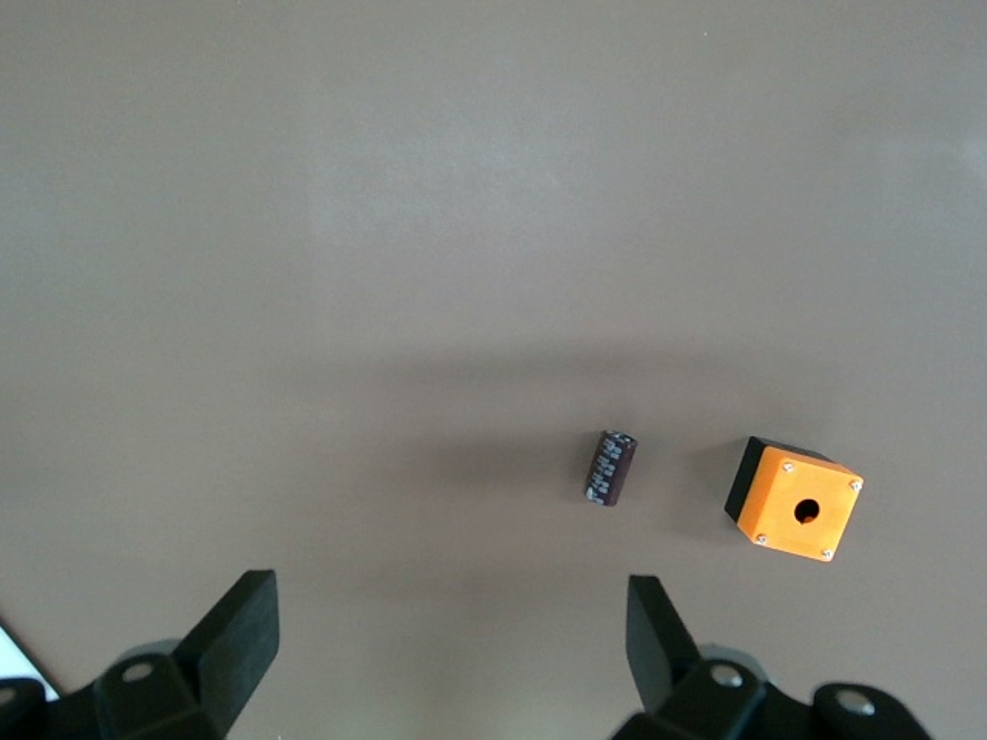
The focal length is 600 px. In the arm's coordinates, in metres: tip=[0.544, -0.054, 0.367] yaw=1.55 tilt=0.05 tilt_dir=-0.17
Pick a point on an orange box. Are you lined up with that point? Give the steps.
Orange box: at (793, 497)
Going straight down, the gripper lands at: (483, 372)
Error right in the image ≈ 0.253 m
Error up in the image ≈ -0.097 m
Image right, in the arm's axes = (cos(yaw), sin(yaw)) = (cos(1.55), sin(1.55)) = (0.021, 1.000)
Image up, in the arm's axes = (-sin(yaw), cos(yaw)) = (-1.000, 0.021)
Move = error right × image right + error up × image up = 0.253 × (0.021, 1.000) + (-0.097) × (-1.000, 0.021) = (0.102, 0.251) m
Target = tip + move = (0.544, -0.054) + (0.102, 0.251) = (0.646, 0.197) m
Length of the move = √(0.102² + 0.251²) = 0.271 m
Lined up (within 0.02 m)? 0.271 ≥ 0.02, so no
